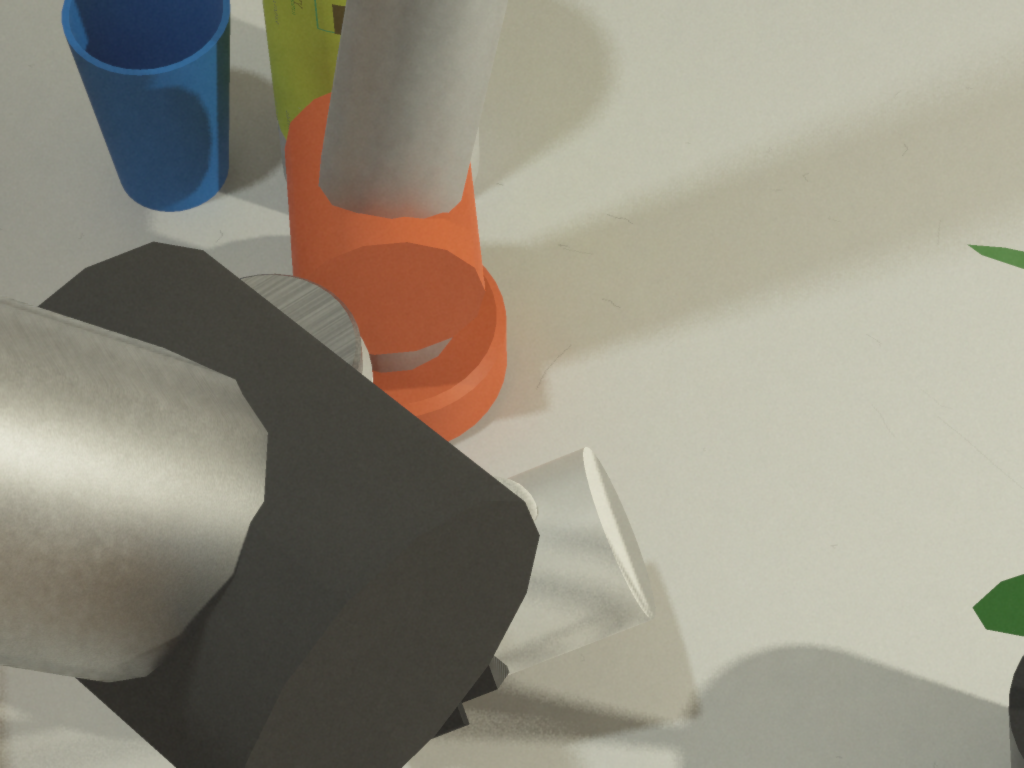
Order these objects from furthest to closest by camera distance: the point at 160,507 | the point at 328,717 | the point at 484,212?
the point at 484,212 > the point at 328,717 > the point at 160,507

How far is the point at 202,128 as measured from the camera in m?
1.139

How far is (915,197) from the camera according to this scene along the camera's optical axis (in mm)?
1186

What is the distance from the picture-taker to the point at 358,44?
3.105 feet

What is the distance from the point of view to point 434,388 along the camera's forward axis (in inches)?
42.84

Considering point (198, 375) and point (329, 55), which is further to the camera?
point (329, 55)

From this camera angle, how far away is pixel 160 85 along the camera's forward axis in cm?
109.9

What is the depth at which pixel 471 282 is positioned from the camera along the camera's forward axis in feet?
3.370

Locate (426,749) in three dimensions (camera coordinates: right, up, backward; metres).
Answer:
(-0.033, -0.141, -1.036)

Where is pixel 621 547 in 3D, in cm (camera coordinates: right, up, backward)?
(4.0, -6.0, -97.6)

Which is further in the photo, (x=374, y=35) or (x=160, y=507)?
(x=374, y=35)

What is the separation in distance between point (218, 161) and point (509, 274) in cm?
13.7

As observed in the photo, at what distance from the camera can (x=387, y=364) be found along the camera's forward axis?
1.088m

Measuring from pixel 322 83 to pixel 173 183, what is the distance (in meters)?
0.104

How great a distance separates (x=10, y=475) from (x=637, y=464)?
556mm

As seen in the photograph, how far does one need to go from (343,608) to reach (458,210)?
0.414 m

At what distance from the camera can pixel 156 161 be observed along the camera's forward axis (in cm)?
114.8
